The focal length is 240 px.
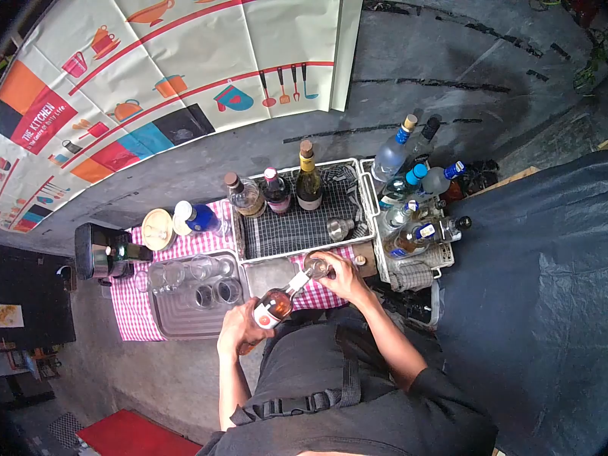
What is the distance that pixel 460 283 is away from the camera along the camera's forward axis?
67.5 cm

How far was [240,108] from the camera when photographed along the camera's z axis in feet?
1.318

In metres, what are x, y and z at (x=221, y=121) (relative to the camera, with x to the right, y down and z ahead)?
(-0.172, -0.218, 0.428)

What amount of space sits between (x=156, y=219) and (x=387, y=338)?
855 millimetres

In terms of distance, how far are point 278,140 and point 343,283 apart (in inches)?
14.82

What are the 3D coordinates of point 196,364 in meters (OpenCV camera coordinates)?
(-0.816, 1.010, 1.392)

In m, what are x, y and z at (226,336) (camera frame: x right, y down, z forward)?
(-0.167, 0.229, 0.440)

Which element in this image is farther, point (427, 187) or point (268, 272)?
point (268, 272)

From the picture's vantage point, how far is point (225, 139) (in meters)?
0.499

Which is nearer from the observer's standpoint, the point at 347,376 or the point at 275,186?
the point at 347,376

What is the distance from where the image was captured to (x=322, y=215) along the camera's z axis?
29.25 inches

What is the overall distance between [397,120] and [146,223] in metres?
0.944

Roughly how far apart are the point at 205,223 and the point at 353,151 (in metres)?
0.495

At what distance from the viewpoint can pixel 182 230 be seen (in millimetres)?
750

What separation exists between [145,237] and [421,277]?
3.193 feet

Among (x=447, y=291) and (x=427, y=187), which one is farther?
(x=447, y=291)

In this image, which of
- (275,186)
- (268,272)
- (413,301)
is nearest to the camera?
(275,186)

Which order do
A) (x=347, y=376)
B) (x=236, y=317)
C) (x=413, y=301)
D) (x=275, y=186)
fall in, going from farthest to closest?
(x=413, y=301) → (x=275, y=186) → (x=236, y=317) → (x=347, y=376)

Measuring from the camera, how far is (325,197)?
29.76 inches

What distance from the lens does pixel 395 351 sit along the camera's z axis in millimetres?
405

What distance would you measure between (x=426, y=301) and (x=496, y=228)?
453 mm

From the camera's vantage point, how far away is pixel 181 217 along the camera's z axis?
0.558 m

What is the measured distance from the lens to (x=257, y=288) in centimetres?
71.2
